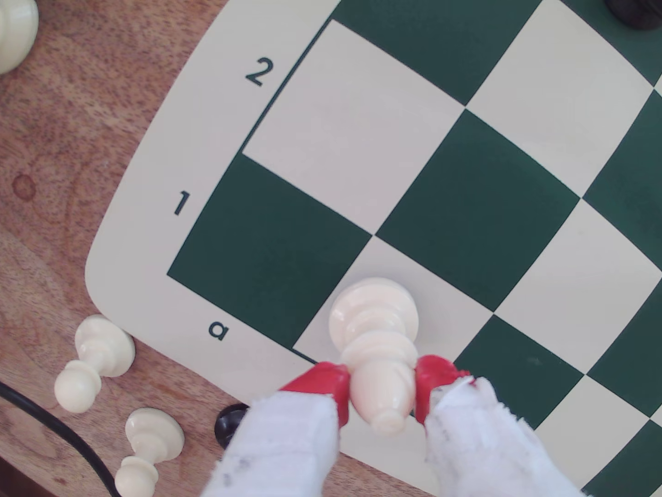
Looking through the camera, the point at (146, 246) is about 13.3 centimetres away.
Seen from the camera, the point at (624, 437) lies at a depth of 15.2 centimetres.
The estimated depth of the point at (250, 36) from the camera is 11.6 centimetres.
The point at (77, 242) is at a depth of 13.4 centimetres.
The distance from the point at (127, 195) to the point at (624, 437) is 16.3 centimetres.
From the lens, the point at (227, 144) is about 12.5 centimetres away.
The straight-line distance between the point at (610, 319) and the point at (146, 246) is 12.3 centimetres.
